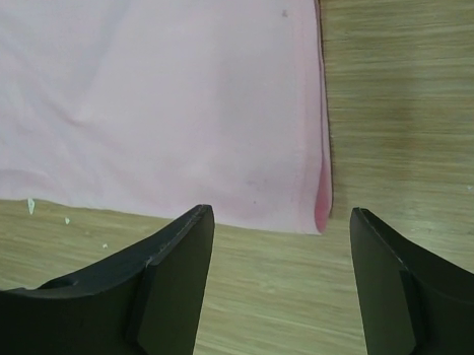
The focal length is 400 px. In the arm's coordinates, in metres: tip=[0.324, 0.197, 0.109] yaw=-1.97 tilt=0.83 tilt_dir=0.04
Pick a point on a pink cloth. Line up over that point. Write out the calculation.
Pink cloth: at (141, 75)
Going straight down, the gripper lands at: (350, 180)
Gap right in the picture ≈ -0.153 m
Gap up in the picture ≈ 0.066 m
Picture right, in the arm's axes = (cos(yaw), sin(yaw)) = (cos(-1.97), sin(-1.97)) = (-0.389, -0.921)
Picture up, in the arm's axes = (-sin(yaw), cos(yaw)) = (0.921, -0.389)
Move = gap right * picture right + gap up * picture up = -0.153 * (-0.389, -0.921) + 0.066 * (0.921, -0.389) = (0.120, 0.115) m
Goal = tip + move = (0.324, 0.197) + (0.120, 0.115) = (0.444, 0.312) m
Length of the move = sqrt(0.120^2 + 0.115^2) = 0.166 m
Lined up to begin with (within 0.02 m)? 0.166 >= 0.02, so no
